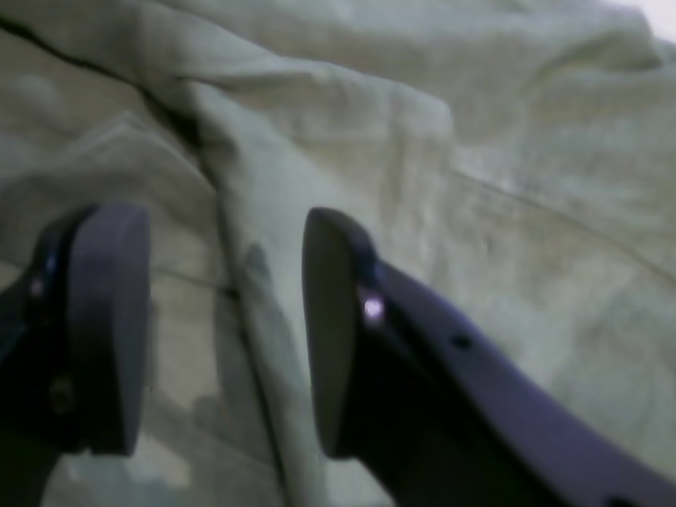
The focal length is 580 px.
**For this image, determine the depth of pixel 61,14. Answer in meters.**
around 0.151 meters

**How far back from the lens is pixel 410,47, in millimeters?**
around 162 millimeters

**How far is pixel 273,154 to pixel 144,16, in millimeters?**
around 54 millimeters

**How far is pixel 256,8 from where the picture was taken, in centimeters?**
around 15.9 centimeters

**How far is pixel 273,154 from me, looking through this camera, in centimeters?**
around 14.6 centimeters

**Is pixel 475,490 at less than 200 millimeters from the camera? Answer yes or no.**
yes

